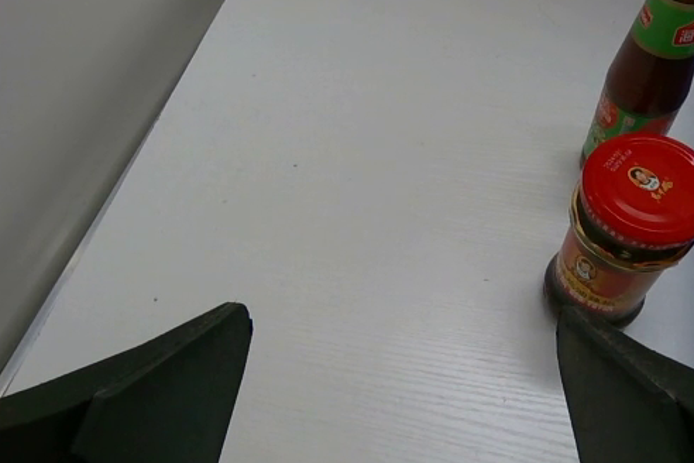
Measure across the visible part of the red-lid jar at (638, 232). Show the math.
Physical size ≈ 5.8 cm
Edge pixels: (571, 208), (686, 250)
Size in pixels = √((686 − 571)² + (250 − 208)²) = 122 px
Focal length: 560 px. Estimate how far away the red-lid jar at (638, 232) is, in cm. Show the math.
Depth = focal length × physical size ÷ size in pixels = 560 × 5.8 ÷ 122 = 26.6 cm
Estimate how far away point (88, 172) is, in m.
0.48
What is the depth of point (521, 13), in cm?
53.3
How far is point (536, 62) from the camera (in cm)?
49.9
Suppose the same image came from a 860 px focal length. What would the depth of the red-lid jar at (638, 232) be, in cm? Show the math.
Depth = focal length × physical size ÷ size in pixels = 860 × 5.8 ÷ 122 = 40.9 cm
